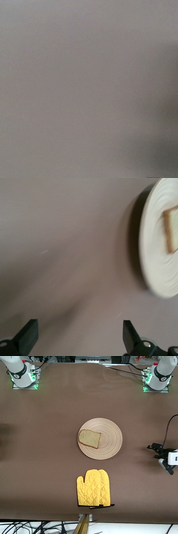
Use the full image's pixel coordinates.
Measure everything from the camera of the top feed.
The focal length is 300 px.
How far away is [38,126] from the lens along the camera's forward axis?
0.59 m

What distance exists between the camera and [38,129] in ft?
1.93

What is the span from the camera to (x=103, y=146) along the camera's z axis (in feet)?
1.93

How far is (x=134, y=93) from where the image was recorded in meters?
0.56

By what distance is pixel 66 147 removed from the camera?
593mm

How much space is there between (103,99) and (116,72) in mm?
57

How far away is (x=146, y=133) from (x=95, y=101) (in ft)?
0.38

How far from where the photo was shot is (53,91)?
0.57 m

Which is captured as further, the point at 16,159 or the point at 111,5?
the point at 16,159

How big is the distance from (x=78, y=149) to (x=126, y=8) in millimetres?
282

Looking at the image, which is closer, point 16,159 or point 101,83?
point 101,83

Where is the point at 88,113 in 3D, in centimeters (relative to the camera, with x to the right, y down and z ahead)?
(-0.1, 4.6, 57.6)

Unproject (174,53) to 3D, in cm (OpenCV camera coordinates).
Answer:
(15.4, -6.5, 54.2)

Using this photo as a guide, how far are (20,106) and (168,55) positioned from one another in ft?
0.97

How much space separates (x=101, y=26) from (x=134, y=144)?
232 millimetres

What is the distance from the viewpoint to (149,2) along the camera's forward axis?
52.6 centimetres

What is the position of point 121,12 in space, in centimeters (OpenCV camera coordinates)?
(5.9, -13.7, 53.3)

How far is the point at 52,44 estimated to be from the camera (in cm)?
55.2

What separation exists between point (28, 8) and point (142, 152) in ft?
1.13

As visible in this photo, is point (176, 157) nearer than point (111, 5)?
No

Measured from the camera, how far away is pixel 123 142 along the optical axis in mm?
583
